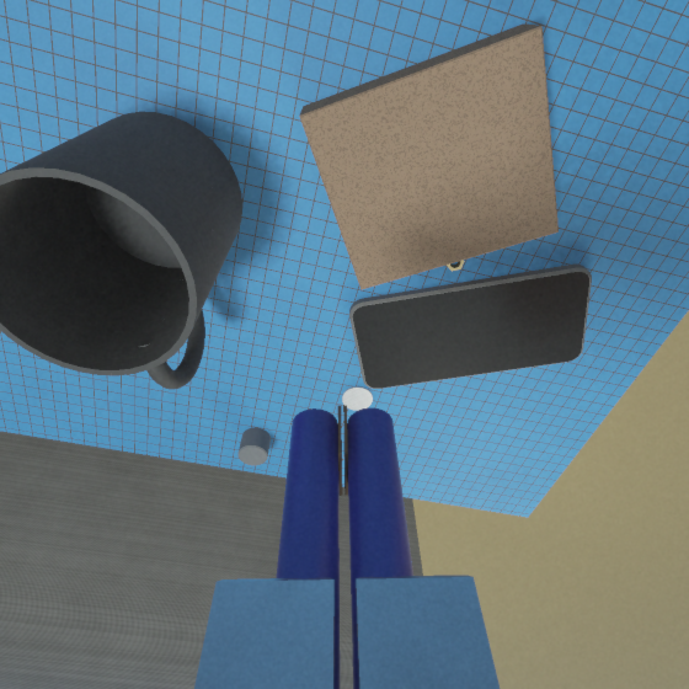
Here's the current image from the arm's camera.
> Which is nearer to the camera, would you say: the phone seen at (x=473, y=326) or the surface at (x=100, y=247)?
surface at (x=100, y=247)
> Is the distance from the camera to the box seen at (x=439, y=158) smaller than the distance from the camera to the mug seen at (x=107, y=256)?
Yes
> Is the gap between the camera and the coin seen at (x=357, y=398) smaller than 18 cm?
No
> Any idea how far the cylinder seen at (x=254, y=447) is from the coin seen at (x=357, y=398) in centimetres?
8.7
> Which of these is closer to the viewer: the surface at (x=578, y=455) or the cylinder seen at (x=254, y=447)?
cylinder seen at (x=254, y=447)
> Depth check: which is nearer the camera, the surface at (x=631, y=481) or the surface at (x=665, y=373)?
surface at (x=665, y=373)
